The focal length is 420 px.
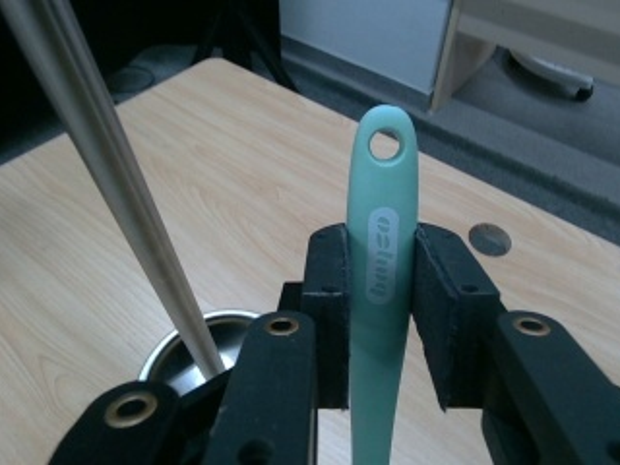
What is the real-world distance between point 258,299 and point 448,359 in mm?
368

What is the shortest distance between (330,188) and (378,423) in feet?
1.367

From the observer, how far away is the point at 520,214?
1.623 feet

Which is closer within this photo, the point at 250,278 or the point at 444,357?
the point at 444,357

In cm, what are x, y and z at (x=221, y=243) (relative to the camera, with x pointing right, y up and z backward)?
(-9.7, -1.2, -48.0)

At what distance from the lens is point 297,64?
75.28 inches

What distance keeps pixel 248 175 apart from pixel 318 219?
0.386 ft

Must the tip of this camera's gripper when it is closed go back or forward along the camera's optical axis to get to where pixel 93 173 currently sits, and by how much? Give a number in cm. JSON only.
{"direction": "forward", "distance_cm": 6.4}

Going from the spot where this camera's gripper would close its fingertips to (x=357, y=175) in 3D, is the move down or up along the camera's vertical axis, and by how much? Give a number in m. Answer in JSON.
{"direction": "up", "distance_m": 0.019}

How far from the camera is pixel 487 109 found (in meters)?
1.627

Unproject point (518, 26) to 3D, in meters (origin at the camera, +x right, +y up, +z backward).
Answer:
(0.641, 0.637, -1.242)

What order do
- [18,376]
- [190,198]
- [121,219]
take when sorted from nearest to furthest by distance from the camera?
[121,219] < [18,376] < [190,198]

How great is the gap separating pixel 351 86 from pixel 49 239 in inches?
59.14

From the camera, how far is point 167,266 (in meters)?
0.228

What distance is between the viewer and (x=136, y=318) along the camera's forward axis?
42.5 cm

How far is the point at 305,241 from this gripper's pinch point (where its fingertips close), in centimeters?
36.7

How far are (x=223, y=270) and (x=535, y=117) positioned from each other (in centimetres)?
157.8

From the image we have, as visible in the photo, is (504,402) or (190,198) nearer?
(504,402)

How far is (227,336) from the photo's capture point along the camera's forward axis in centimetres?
40.5

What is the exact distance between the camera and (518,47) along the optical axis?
128.4 centimetres

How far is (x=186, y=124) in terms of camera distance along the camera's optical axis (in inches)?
24.33

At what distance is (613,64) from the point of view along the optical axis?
3.706 ft

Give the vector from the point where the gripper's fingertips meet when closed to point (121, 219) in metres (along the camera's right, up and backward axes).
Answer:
(-0.102, 0.012, -0.083)

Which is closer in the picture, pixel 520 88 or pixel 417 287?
pixel 417 287

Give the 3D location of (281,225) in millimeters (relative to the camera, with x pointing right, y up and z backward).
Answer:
(-32, 8, -494)

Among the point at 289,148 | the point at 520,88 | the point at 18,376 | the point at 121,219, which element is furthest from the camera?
the point at 520,88

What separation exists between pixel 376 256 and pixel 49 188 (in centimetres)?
56.2
